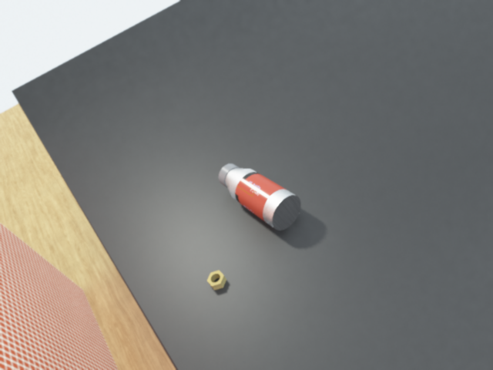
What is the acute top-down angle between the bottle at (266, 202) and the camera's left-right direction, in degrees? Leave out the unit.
50

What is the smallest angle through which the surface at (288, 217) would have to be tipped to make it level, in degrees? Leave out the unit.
90

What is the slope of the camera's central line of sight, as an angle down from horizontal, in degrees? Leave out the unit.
41

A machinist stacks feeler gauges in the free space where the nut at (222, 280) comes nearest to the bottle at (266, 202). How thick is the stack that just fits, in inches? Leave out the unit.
3

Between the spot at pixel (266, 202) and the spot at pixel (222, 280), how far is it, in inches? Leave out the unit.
4

